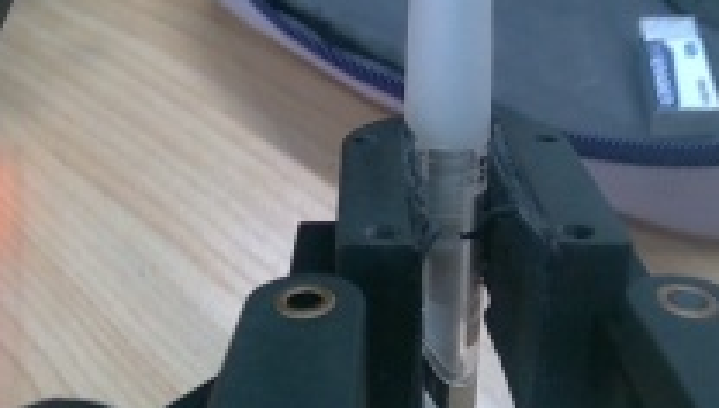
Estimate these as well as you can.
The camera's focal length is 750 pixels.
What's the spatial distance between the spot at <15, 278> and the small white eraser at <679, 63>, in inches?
7.8 in
